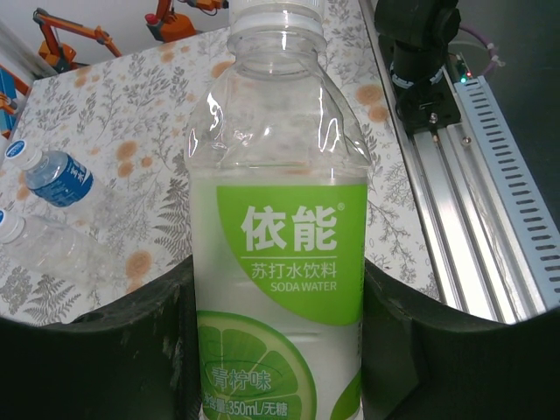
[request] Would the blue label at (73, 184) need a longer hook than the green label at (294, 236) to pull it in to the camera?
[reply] Yes.
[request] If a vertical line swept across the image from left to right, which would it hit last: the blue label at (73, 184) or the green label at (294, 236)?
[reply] The green label.
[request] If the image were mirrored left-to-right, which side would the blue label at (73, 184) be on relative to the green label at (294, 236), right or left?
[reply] Right.
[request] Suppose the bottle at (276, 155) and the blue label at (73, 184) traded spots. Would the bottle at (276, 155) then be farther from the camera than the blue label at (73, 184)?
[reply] Yes.
